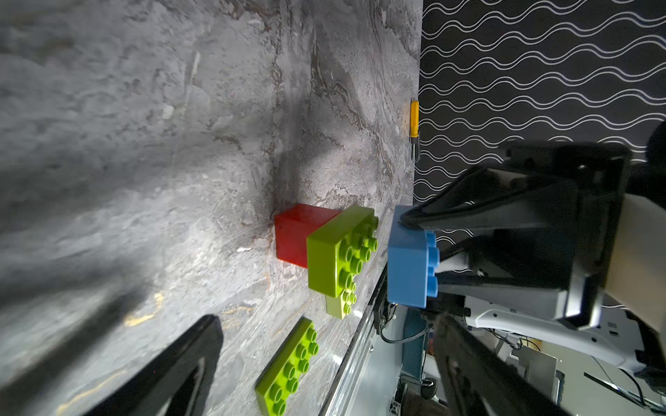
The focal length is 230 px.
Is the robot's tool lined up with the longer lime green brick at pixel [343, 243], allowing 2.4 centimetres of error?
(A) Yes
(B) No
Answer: A
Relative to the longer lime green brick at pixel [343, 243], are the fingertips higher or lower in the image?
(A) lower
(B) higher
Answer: A
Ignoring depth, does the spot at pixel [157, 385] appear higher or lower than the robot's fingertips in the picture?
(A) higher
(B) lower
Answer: B
